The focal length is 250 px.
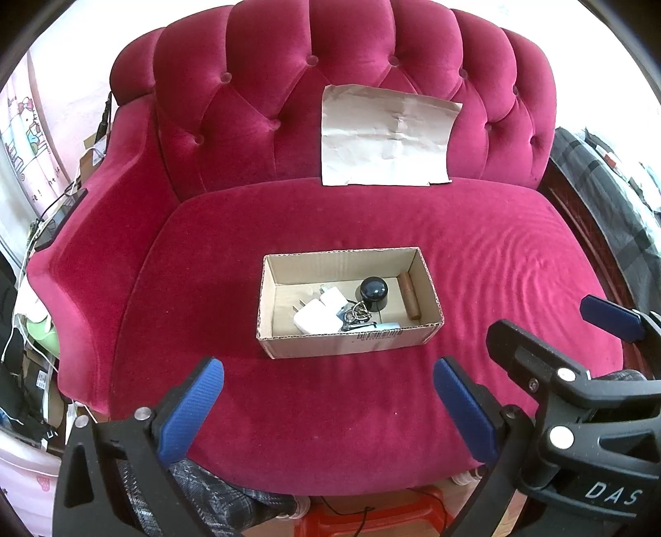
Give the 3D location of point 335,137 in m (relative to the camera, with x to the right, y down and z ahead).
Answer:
(0.020, -0.312, 0.473)

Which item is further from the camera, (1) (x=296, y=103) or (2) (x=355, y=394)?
(1) (x=296, y=103)

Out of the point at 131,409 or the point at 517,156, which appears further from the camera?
the point at 517,156

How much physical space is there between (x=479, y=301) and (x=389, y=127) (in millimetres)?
395

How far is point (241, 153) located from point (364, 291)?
0.425 metres

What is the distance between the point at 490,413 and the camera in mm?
66

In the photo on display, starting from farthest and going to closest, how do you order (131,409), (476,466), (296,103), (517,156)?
(517,156)
(296,103)
(131,409)
(476,466)

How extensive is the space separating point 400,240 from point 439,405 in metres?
0.273

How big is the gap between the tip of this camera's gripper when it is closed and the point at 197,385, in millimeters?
67

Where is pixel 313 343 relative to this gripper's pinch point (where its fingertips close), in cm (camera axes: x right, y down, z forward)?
(-1.4, 3.1, 14.8)

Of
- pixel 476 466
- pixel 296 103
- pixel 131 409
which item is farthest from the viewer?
pixel 296 103

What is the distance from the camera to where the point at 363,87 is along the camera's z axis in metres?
0.371

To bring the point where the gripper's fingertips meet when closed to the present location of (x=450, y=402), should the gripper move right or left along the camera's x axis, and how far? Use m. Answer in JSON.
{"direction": "right", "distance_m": 0.054}

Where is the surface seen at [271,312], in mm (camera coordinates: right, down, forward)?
(-74, 37, 336)

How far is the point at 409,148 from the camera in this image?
49.6cm

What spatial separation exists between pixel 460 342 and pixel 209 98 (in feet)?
2.173

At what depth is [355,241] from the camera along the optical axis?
0.421 metres

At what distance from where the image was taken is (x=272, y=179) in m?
0.552

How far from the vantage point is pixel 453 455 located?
0.780 feet

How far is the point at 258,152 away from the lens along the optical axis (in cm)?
50.0

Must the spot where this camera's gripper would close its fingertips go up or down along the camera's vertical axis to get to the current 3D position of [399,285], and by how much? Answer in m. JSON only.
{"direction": "up", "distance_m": 0.034}

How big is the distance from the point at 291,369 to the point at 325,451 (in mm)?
113

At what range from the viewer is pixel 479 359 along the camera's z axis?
30.1 cm

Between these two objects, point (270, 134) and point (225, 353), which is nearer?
point (225, 353)

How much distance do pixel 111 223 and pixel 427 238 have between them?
587 mm

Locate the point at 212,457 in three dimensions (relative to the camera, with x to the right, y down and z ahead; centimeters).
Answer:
(-14.3, 21.7, 24.2)

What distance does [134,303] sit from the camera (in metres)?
0.360
